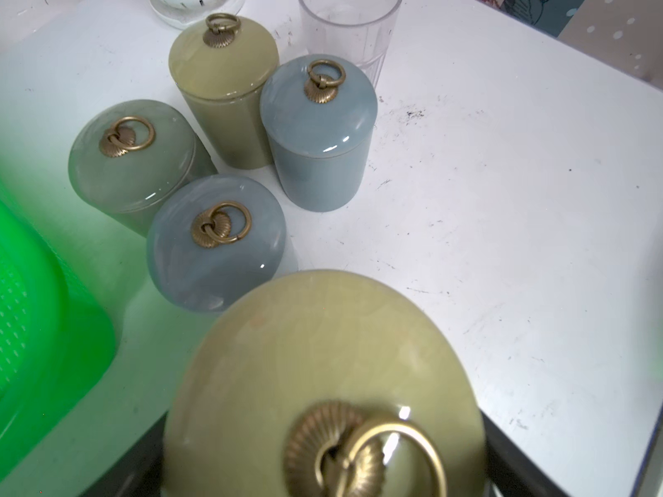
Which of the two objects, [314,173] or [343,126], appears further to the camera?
[314,173]

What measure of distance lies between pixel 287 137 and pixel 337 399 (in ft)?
0.496

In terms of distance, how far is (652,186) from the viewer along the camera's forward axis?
26.8 centimetres

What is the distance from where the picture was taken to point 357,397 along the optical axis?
0.068 meters

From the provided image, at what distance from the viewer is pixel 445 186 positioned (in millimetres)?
266

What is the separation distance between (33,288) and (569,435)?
342mm

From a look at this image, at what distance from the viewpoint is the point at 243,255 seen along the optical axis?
0.147 metres

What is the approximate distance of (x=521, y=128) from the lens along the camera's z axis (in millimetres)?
287

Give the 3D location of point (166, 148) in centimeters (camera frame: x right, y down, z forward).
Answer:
(-10.2, -5.9, 16.9)

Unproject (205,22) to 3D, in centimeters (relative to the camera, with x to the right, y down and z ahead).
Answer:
(-9.1, -15.3, 19.6)

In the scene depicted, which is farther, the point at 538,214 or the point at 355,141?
the point at 538,214

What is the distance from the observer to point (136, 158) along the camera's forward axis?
0.536 ft

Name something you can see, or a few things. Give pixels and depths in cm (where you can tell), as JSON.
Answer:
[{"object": "olive tea canister", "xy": [327, 366], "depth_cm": 7.0}, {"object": "clear glass tumbler", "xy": [348, 34]}, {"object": "tall blue-grey canister", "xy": [318, 138], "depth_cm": 17.4}, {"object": "sage canister", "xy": [130, 159], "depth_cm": 16.3}]

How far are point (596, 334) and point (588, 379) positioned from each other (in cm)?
3.4

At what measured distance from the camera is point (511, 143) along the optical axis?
281mm

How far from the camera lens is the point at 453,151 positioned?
277 mm

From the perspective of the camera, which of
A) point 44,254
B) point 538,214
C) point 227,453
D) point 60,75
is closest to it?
point 227,453

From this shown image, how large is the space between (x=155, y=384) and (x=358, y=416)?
0.209 m
